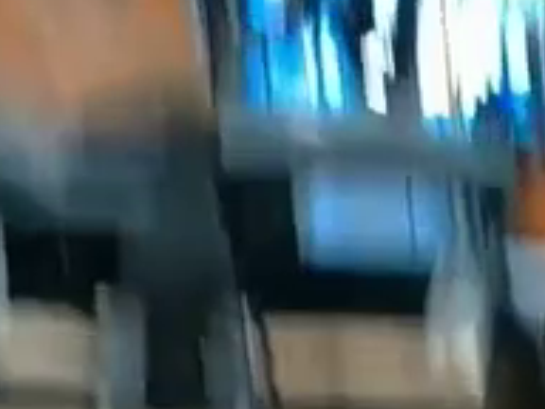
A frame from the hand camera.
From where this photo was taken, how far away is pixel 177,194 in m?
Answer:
0.70 meters.
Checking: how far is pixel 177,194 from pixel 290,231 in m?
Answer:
0.62 meters.
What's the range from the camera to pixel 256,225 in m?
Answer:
1.29 meters.
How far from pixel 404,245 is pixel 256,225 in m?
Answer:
0.22 meters.
